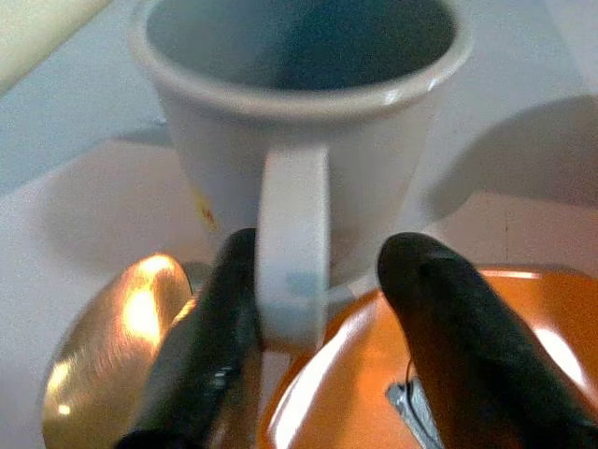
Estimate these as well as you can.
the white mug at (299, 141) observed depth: 7 centimeters
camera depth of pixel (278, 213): 7 centimeters
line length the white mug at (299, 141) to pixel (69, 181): 14 centimeters
